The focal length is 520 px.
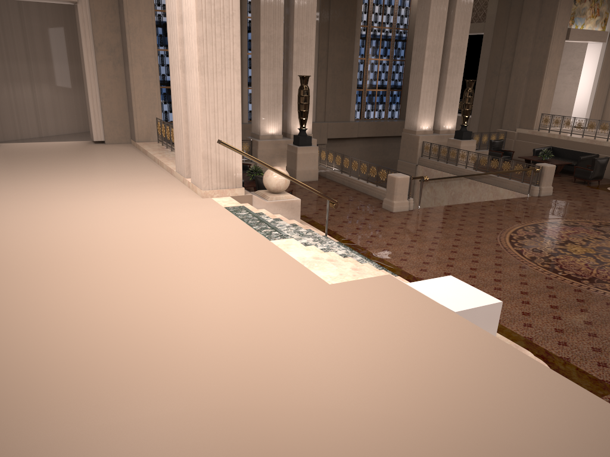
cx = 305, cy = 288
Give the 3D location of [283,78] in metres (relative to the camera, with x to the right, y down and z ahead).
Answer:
(-0.66, -6.36, 15.89)

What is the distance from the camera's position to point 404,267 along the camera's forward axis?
28.9ft

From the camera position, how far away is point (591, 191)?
15.0 metres

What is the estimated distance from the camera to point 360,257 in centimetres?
826

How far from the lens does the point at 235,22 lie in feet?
26.1

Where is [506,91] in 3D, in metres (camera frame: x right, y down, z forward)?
(7.80, -7.65, 20.31)

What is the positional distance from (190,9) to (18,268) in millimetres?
4717

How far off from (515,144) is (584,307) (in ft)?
46.6

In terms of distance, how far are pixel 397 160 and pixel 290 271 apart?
22.3 m

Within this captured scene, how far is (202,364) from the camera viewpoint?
397 centimetres

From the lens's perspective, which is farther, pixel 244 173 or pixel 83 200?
pixel 244 173

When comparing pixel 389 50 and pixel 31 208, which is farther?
pixel 389 50

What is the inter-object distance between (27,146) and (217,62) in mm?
7441

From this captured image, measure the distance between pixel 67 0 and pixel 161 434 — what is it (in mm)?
12607

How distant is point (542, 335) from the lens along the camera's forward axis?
6.68 m

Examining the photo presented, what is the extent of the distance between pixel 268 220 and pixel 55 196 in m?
3.51

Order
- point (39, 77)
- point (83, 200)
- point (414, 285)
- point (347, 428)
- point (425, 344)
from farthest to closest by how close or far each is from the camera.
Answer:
point (39, 77), point (83, 200), point (414, 285), point (425, 344), point (347, 428)

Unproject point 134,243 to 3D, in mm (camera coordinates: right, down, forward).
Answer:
(-2107, -566, 6503)

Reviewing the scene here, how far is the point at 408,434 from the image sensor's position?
3296 millimetres

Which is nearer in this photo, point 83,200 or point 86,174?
point 83,200

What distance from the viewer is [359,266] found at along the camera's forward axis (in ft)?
23.3

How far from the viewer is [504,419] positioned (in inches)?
136

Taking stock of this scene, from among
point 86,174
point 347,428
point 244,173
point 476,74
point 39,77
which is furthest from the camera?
point 476,74
